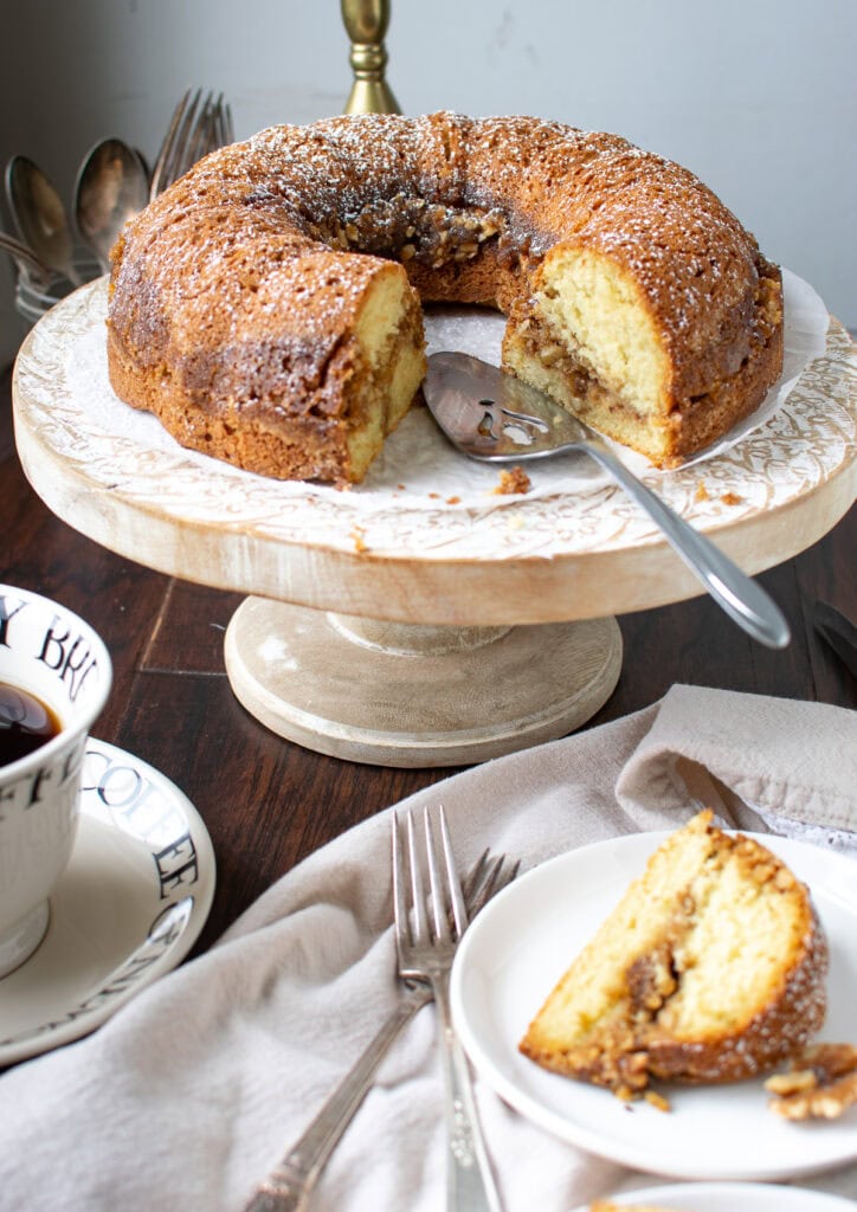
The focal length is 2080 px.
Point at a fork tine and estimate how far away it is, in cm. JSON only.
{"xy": [399, 888], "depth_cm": 60.9}
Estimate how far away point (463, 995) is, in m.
0.559
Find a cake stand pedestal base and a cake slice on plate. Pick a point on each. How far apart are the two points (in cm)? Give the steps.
Cake stand pedestal base: pixel (418, 682), depth ~ 72.1 cm
Cake slice on plate: pixel (690, 971), depth ~ 55.9 cm
Difference in the image plane ~ 10.3 cm
Depth difference = 72.1 - 55.9 = 16.2 cm
Distance = sqrt(difference in the image plane**2 + depth difference**2) = sqrt(10.3**2 + 16.2**2) = 19.2 cm
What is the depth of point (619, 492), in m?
0.674
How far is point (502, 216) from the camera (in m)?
0.832
